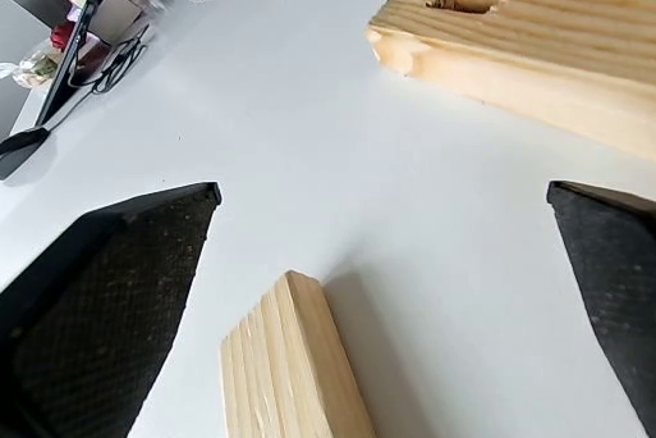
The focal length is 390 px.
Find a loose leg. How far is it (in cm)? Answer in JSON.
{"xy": [303, 372], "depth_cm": 11.0}
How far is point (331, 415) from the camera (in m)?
0.101
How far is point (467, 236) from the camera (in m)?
0.131
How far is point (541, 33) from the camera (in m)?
0.127
